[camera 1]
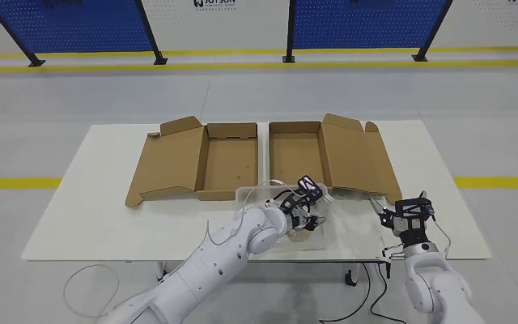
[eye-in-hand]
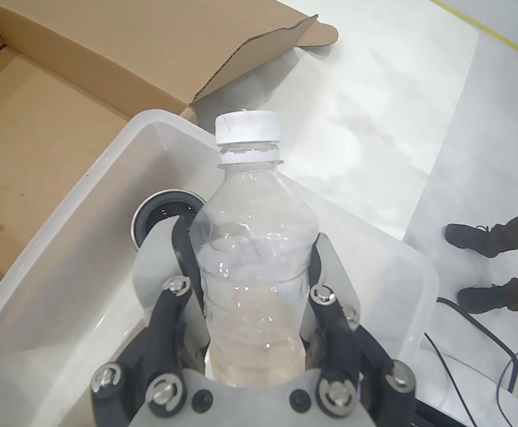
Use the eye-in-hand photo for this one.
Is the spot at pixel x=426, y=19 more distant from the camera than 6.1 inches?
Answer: yes
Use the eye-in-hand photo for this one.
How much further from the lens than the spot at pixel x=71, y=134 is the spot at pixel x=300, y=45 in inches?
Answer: 2.6
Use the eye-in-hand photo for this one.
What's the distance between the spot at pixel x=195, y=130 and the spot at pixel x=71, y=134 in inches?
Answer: 7.3
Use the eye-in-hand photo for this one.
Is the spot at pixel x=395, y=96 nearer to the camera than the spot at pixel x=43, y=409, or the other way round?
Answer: spot at pixel x=43, y=409
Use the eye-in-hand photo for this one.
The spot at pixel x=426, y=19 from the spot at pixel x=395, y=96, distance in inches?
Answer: 7.7
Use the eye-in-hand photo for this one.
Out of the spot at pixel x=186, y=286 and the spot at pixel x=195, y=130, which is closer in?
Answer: spot at pixel x=186, y=286
